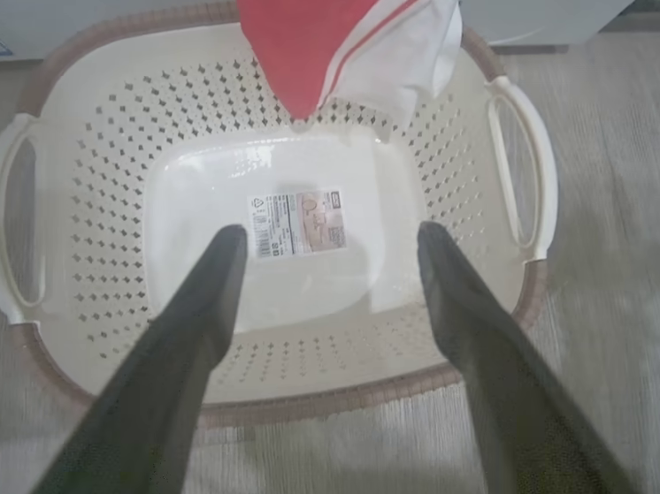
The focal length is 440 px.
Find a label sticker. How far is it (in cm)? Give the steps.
Position in the image: (297, 219)
Edges: (294, 194), (300, 254)
Span in the image = √((300 - 294)² + (254 - 194)²) = 60 px
Actual span ≈ 5.8 cm
Distance from the camera = focal length × actual span / span in the image = 440 × 5.8 / 60 = 42.5 cm
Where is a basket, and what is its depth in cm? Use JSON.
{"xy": [360, 181], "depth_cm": 42.0}
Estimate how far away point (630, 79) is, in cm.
49.2
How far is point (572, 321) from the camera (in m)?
0.425
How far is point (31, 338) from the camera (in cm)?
23.3
